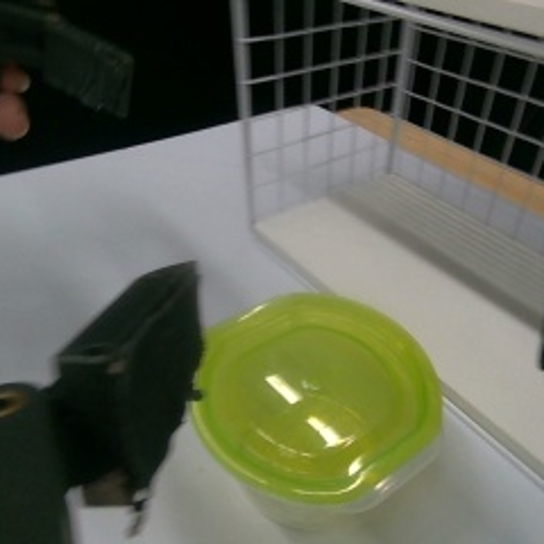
> Compared to 2 inches, is the lime-green lid at pixel (316, 415) wider? (Y/N)
Y
> What distance is the lime-green lid at pixel (316, 415) from the camera at?
8.0 inches
